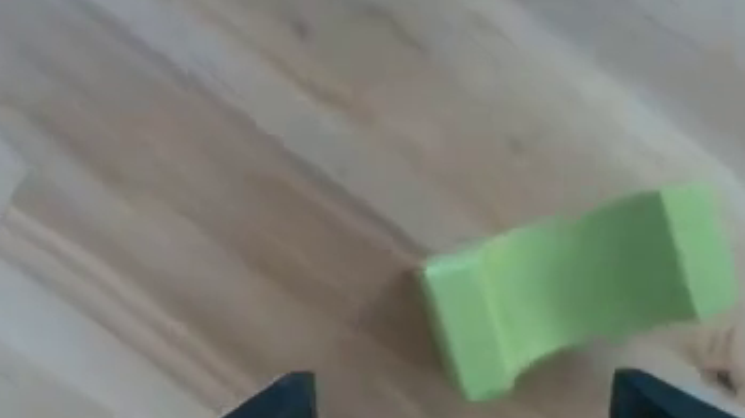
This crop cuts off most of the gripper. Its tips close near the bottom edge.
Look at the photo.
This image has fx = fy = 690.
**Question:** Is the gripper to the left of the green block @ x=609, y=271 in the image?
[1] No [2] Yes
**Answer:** 2

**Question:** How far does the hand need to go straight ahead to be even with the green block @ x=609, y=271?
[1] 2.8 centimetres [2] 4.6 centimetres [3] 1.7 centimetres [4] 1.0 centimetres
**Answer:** 2

